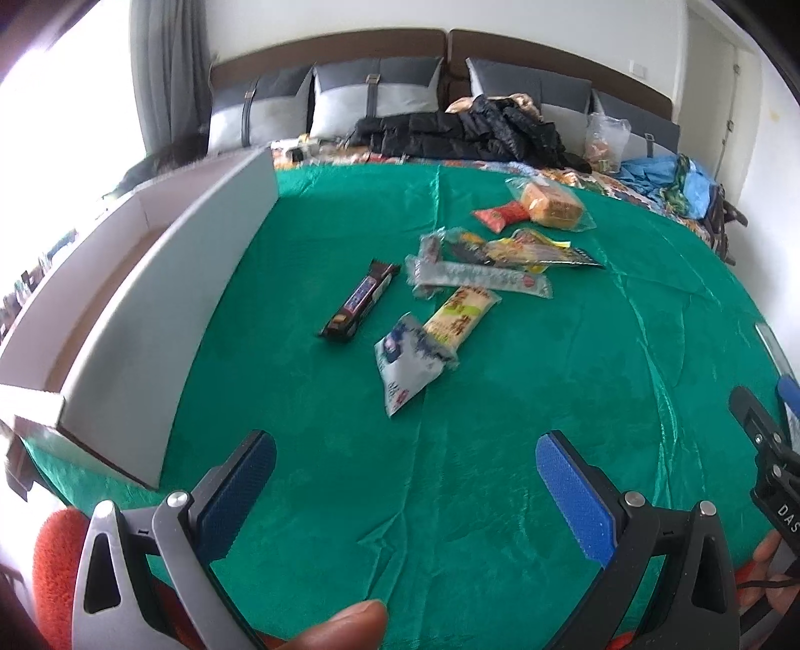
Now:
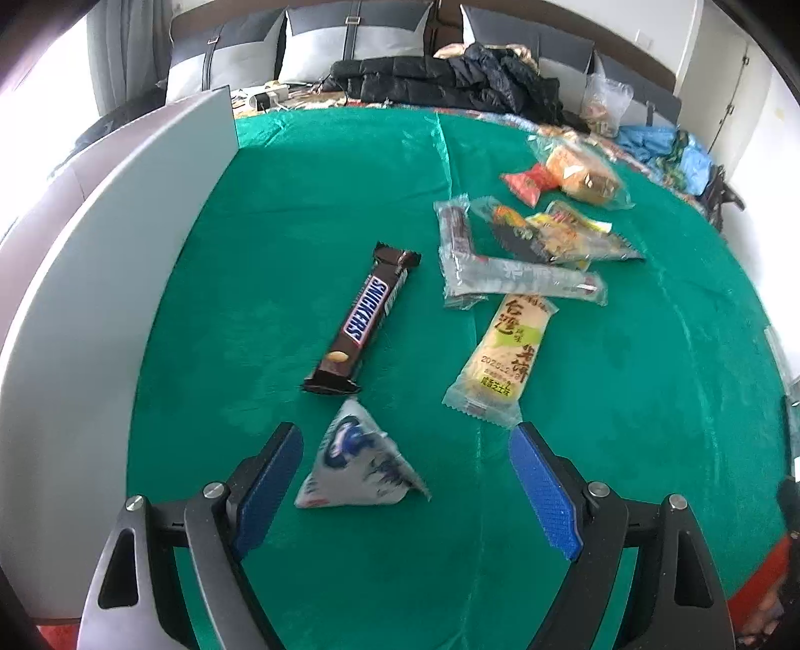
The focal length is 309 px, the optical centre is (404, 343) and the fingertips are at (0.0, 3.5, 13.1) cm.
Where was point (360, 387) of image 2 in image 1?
[351, 338]
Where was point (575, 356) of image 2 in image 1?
[514, 329]
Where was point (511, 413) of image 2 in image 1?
[449, 355]
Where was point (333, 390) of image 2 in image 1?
[334, 340]
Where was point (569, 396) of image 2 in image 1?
[504, 353]
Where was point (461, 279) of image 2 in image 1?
[418, 275]
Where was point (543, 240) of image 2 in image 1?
[486, 250]
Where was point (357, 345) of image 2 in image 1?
[351, 314]
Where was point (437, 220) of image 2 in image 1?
[419, 246]
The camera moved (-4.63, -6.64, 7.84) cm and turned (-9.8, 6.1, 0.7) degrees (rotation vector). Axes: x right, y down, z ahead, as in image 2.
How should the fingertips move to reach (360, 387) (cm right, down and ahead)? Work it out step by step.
In image 1: (351, 338)
Lens distortion: small
With the camera's turn undone = (351, 338) rotated by (9.8, -6.1, -0.7) degrees = (315, 285)
Parallax in y = 285 - 387 = -102 px
Pixels from centre = 285 - 343 = -58 px
Depth = (focal length × move down - pixels from centre × move ahead) / parallax = (309 × (-6.64) - (-58) × 7.84) / (-102) = (-2051.76 - (-454.72)) / (-102) = -1597.04 / (-102) = 15.7 cm
Right of the camera = (x - centre x) × depth / focal length = (360 - 404) × 15.7 / 309 = -2.2 cm
Down from the camera = (y - centre y) × depth / focal length = (387 - 343) × 15.7 / 309 = 2.2 cm
From the fingertips = (right, down, depth) - fingertips = (-2.2, 2.2, 15.7) - (0.0, 3.5, 13.1) = (-2.2, -1.3, 2.6) cm
If I closed now, would that point be between the fingertips? no
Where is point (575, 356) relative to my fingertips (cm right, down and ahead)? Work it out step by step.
In image 1: (514, 329)
Lens distortion: too large to triangulate
Depth ≈ 18.3 cm
Right of the camera ≈ 11.4 cm
Down from the camera ≈ 0.9 cm
From the fingertips = (right, down, depth) - fingertips = (11.4, 0.9, 18.3) - (0.0, 3.5, 13.1) = (11.4, -2.6, 5.2) cm
If I closed now, would that point be between the fingertips? no
